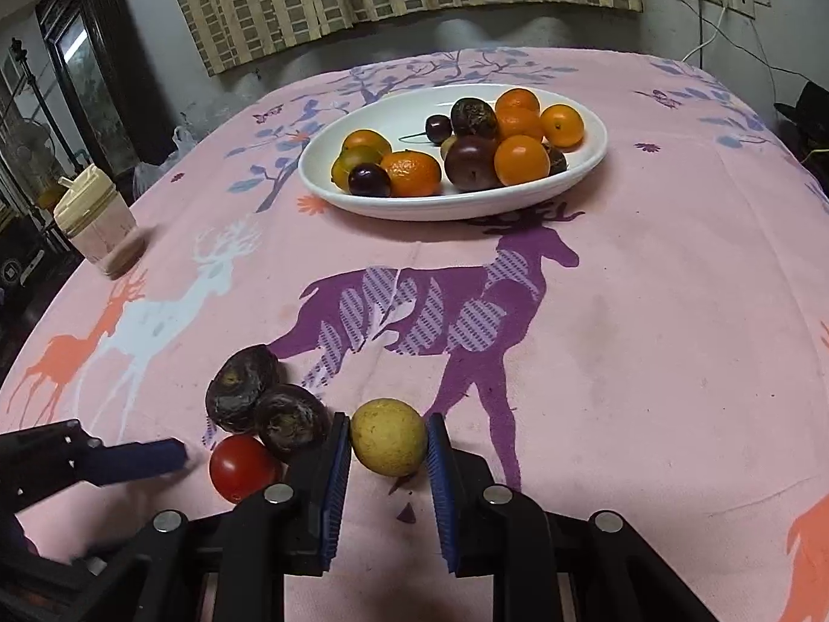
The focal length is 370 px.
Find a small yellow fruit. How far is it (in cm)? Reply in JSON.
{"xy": [388, 435], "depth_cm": 11.3}
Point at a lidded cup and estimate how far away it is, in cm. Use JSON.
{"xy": [96, 220], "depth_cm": 28.9}
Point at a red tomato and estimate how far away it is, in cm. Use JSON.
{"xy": [241, 465], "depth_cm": 13.9}
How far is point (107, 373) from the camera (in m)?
0.236
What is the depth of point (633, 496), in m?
0.107
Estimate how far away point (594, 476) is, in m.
0.118
